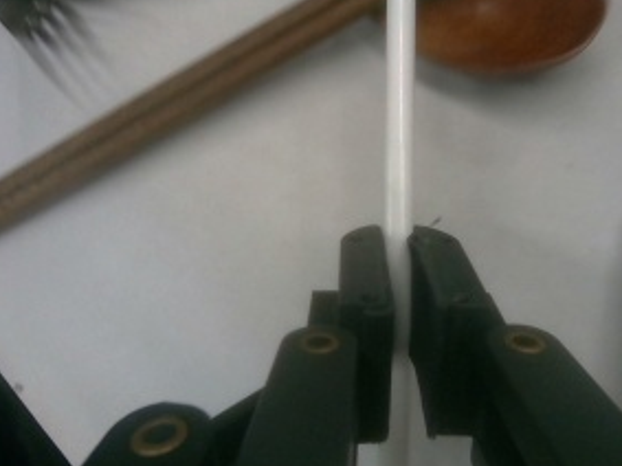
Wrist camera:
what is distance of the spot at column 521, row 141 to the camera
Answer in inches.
About 4.8 in.
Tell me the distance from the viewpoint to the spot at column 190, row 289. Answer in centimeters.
About 14.3 cm.
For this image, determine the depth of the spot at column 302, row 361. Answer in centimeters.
About 6.6 cm.
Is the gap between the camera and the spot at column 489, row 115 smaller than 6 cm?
No.
